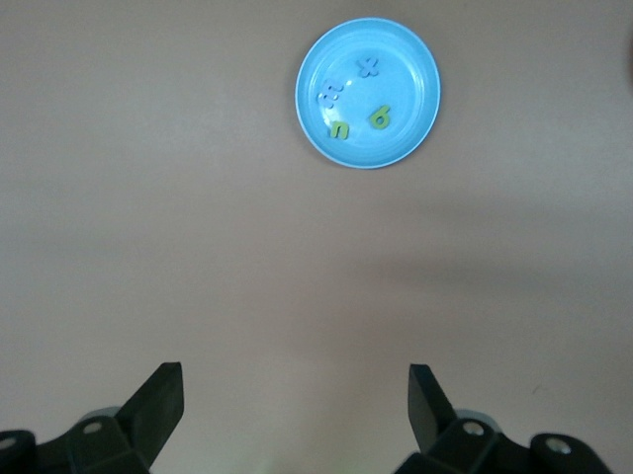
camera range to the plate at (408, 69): 535 millimeters.
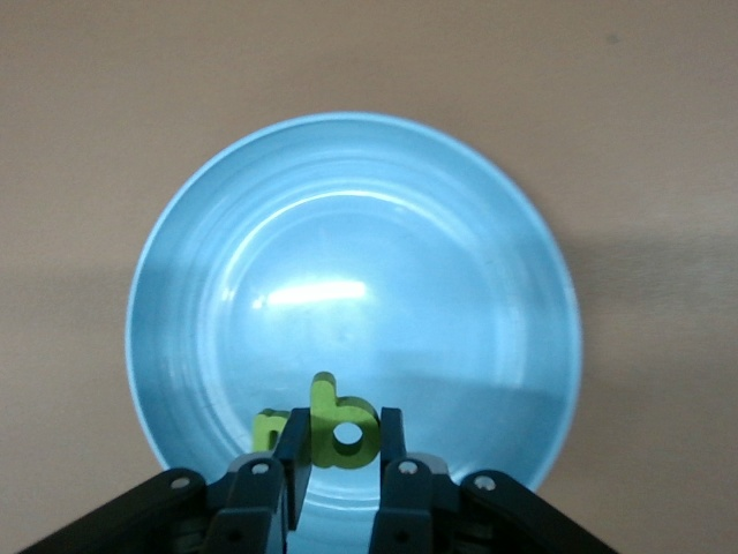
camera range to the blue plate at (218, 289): 221 millimeters.
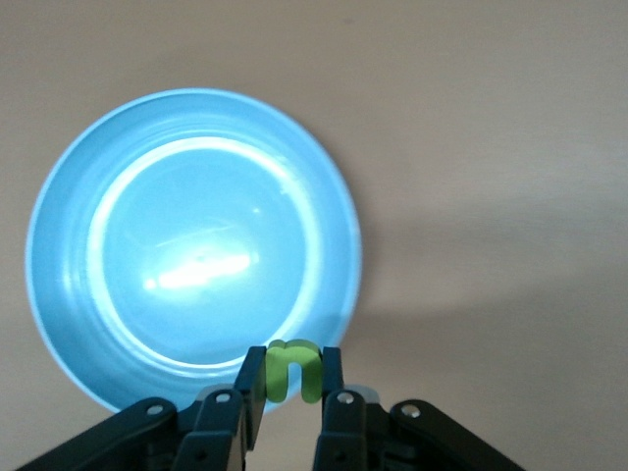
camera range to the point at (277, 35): 251 millimeters.
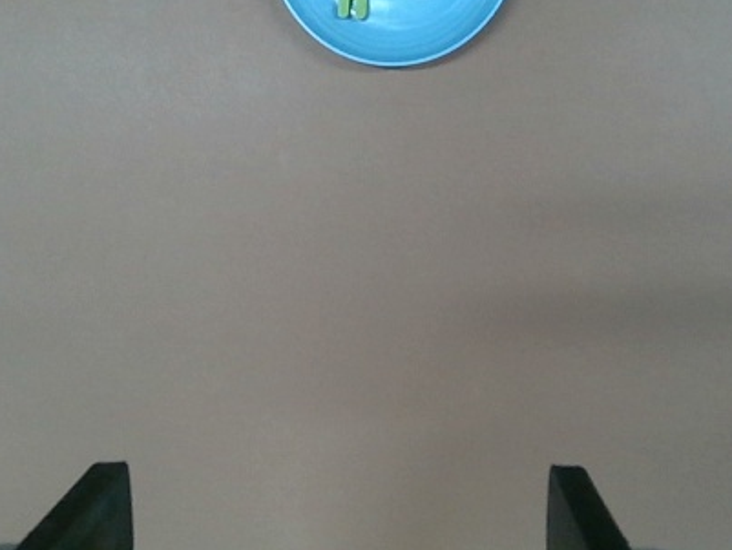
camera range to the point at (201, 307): 642 millimeters.
